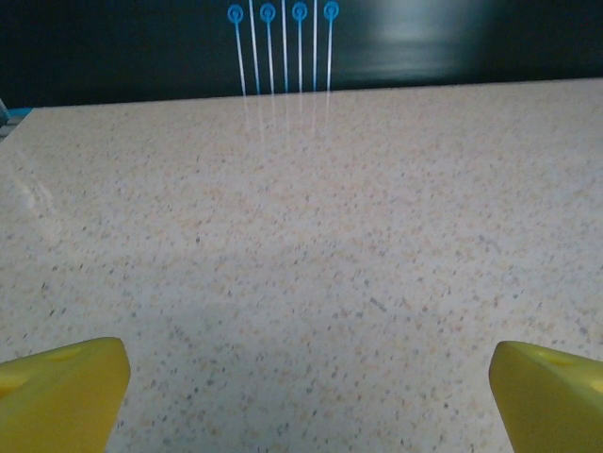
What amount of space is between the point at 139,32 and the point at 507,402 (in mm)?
491

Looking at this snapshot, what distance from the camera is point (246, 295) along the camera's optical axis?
0.237 m

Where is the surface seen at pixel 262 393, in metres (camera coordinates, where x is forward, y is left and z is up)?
(0.191, 0.020, -0.087)

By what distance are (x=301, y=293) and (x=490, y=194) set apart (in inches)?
7.45

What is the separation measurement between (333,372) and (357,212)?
0.440 ft

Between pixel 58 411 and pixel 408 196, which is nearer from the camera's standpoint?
pixel 58 411

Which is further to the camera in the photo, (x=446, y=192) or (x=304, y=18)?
(x=304, y=18)

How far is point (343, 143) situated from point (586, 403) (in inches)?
12.93

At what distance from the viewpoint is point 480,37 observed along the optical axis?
0.465 meters

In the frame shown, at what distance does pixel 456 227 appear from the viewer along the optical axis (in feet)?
0.921

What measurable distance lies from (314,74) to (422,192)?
0.246m

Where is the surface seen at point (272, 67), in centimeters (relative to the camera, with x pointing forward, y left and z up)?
(46.2, 3.6, 20.0)

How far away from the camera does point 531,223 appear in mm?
284

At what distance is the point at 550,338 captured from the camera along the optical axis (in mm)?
212

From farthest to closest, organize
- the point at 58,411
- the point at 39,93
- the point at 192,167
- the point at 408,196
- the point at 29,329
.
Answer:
the point at 39,93, the point at 192,167, the point at 408,196, the point at 29,329, the point at 58,411

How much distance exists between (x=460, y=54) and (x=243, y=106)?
0.292m

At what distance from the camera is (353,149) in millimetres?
364

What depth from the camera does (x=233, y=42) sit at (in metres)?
0.439

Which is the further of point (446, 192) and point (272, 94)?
point (272, 94)

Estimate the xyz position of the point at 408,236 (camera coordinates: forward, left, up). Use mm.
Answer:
(275, -80, -8)

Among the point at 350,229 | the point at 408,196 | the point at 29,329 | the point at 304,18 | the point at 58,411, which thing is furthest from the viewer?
the point at 304,18

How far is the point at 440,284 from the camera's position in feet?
0.794

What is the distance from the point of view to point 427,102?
43.8 centimetres
